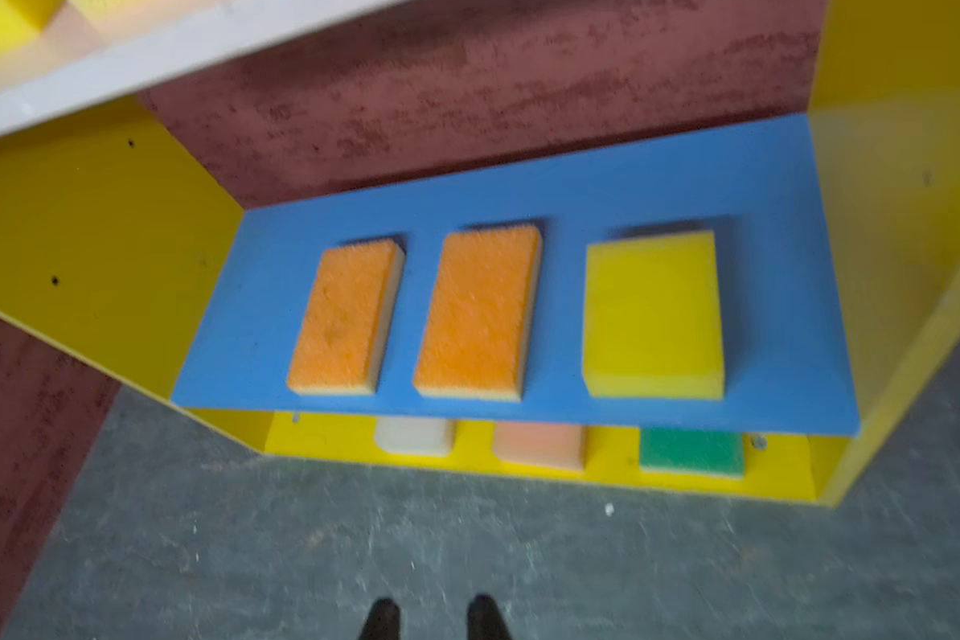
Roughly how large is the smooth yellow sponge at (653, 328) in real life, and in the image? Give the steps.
Actual span ~ 8.8 cm
Opposite edges: (653, 237), (653, 397)
Apparent span = 397 - 237 = 160 px
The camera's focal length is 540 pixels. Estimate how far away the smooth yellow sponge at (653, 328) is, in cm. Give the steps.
Distance from the camera = focal length * actual span / apparent span = 540 * 8.8 / 160 = 29.7 cm
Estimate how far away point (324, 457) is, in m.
0.553
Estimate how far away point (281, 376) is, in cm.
43.6
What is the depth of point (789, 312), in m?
0.296
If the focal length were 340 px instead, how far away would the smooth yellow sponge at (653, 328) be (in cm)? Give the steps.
Distance from the camera = focal length * actual span / apparent span = 340 * 8.8 / 160 = 18.7 cm
